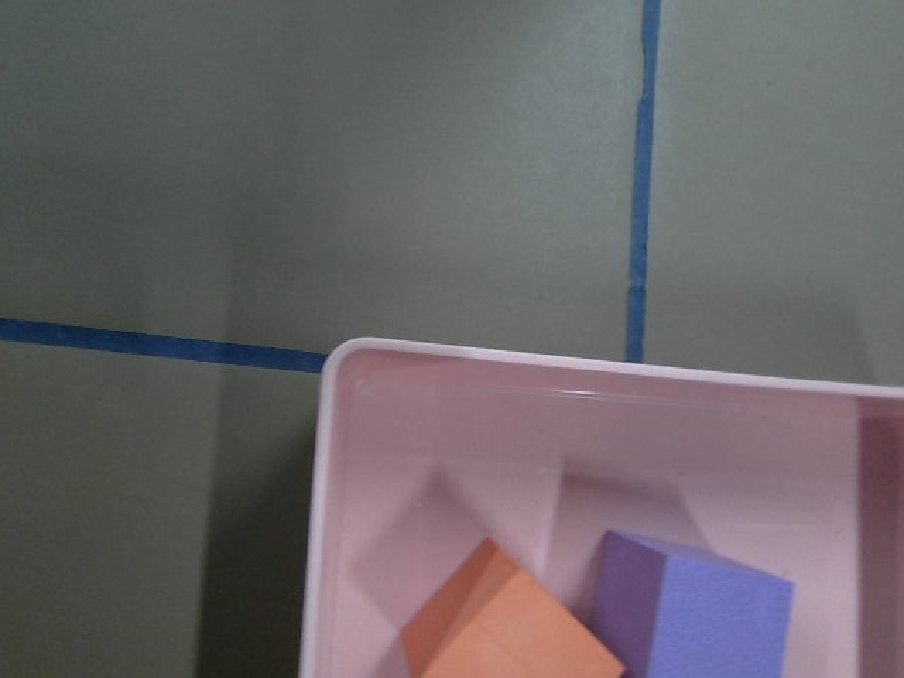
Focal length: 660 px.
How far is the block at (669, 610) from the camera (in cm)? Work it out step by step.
Real size ≈ 8.5 cm
Endpoints: (595, 600), (786, 627)
Size in the image = √((786 − 595)² + (627 − 600)²) = 193 px
Distance from the camera = focal length × real size ÷ size in the image = 660 × 8.5 ÷ 193 = 29.1 cm
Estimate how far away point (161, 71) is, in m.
0.321
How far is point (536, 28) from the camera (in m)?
0.355
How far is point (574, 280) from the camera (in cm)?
34.6
